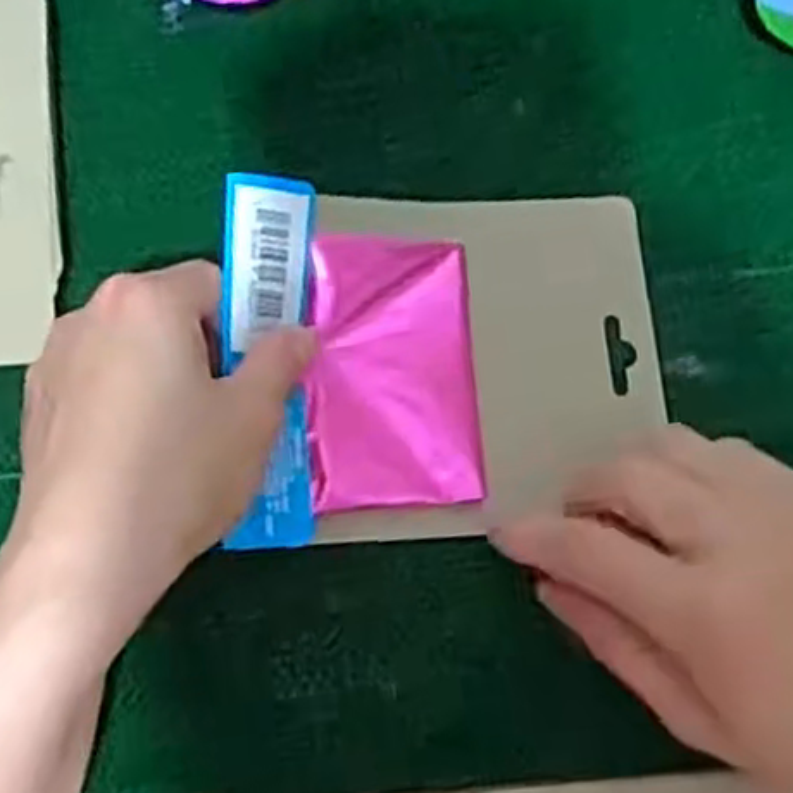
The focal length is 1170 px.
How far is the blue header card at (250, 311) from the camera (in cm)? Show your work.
Endpoints: (268, 174), (266, 548)
Real span ≈ 11.4 cm
Apparent span = √((268 − 266)² + (548 − 174)²) = 374 px
Depth = focal length × real span ÷ apparent span = 1170 × 11.4 ÷ 374 = 35.7 cm
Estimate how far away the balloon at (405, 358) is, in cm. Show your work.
Endpoints: (379, 236), (400, 506)
Real span ≈ 8.6 cm
Apparent span = √((400 − 379)² + (506 − 236)²) = 271 px
Depth = focal length × real span ÷ apparent span = 1170 × 8.6 ÷ 271 = 37.1 cm
